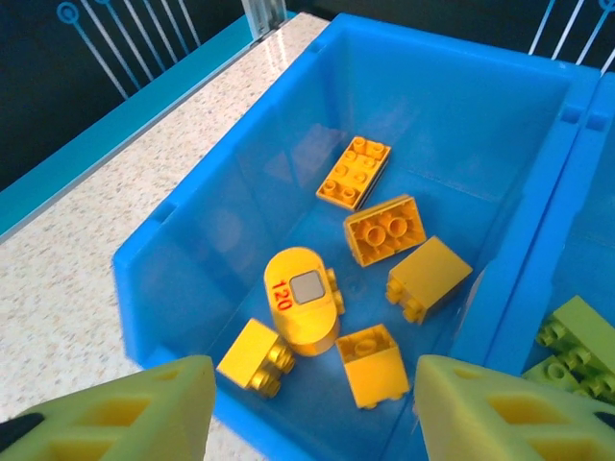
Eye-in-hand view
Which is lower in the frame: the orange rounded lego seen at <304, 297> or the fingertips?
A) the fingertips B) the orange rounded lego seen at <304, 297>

A

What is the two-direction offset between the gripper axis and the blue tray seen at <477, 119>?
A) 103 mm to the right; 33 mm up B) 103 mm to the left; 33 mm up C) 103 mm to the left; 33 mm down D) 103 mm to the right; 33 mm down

A

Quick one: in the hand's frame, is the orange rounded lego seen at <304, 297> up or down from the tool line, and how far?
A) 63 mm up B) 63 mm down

B

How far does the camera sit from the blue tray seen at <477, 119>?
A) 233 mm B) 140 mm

A

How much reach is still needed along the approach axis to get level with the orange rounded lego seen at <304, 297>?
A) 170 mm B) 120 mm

B

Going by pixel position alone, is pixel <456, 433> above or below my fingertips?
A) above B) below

B

